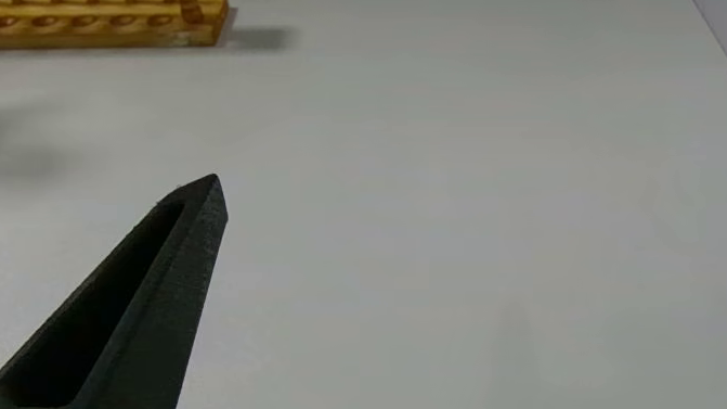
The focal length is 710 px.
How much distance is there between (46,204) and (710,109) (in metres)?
0.45

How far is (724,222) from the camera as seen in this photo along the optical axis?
404 millimetres

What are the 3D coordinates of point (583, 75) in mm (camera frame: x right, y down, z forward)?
(170, -100, 533)

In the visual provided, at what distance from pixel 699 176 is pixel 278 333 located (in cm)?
28.5

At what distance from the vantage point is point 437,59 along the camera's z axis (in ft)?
1.83

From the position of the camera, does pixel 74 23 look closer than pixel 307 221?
No

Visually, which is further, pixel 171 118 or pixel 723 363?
pixel 171 118

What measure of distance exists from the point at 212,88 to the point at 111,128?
0.257 ft

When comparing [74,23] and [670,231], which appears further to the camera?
[74,23]

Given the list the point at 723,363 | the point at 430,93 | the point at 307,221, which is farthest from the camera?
the point at 430,93

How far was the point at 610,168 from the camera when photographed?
445mm

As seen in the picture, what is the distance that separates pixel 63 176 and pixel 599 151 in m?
0.34

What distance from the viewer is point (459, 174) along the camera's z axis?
44.4cm

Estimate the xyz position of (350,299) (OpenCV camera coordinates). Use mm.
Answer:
(-6, 49, 361)

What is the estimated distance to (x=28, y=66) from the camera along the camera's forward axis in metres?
0.56

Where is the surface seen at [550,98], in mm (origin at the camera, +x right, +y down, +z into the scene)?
(138, -78, 510)

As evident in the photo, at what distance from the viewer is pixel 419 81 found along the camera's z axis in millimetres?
532

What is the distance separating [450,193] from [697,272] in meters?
0.15

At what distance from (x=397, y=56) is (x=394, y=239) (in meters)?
0.21

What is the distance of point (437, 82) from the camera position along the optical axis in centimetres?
52.9

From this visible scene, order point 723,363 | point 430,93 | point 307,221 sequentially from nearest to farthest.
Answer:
point 723,363 → point 307,221 → point 430,93

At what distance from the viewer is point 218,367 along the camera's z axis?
1.063 feet

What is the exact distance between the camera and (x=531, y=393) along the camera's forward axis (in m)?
0.32
